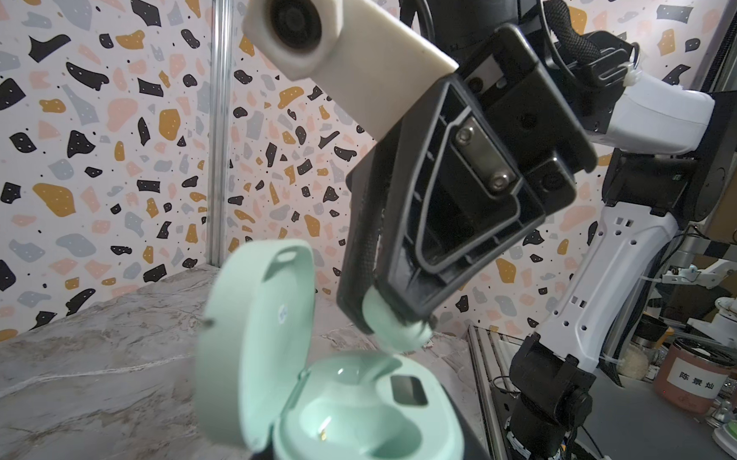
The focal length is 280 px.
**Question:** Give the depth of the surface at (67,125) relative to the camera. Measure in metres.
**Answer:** Roughly 0.463 m.

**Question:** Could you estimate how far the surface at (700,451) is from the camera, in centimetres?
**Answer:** The depth is 45.0 cm.

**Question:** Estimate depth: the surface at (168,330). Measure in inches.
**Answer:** The surface at (168,330) sits about 19.5 in away.

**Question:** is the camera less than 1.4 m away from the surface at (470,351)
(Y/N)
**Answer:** Y

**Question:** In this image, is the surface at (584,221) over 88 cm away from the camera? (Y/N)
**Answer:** N

